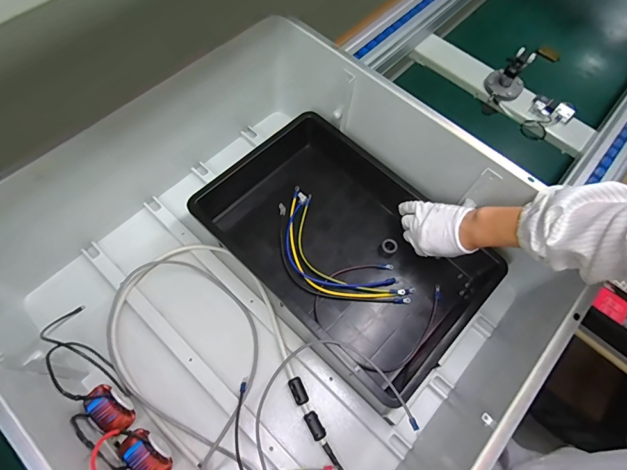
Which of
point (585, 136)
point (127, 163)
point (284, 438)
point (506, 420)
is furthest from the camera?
point (585, 136)

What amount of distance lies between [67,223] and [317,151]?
1.498ft

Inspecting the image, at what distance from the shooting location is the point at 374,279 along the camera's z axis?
64.6cm

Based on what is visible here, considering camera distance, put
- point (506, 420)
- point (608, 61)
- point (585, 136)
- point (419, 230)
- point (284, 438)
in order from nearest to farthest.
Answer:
point (506, 420) → point (284, 438) → point (419, 230) → point (585, 136) → point (608, 61)

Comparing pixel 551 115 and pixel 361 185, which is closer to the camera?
pixel 361 185

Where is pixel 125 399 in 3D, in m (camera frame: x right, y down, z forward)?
(-0.249, 0.218, 0.506)

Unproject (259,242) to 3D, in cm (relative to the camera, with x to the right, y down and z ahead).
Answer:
(-9.3, 1.3, 65.5)

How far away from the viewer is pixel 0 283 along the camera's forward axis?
56.7cm

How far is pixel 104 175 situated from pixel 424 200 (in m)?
0.543

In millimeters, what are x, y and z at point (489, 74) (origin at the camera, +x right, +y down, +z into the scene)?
(510, -465, 1124)

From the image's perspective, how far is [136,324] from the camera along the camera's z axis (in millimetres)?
601

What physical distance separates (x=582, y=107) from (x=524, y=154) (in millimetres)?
580

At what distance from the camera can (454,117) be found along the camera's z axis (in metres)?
1.217

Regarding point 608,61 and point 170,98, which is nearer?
point 170,98

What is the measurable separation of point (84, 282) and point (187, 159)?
0.939 feet

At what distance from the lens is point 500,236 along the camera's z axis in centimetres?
50.7

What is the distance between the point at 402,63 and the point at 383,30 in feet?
3.656

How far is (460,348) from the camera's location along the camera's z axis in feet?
2.049

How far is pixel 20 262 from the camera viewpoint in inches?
23.25

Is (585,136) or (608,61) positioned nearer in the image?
(585,136)

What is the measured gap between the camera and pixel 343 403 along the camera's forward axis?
1.885 feet

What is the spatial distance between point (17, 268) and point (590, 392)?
52.20 inches

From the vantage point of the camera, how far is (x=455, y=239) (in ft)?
1.874
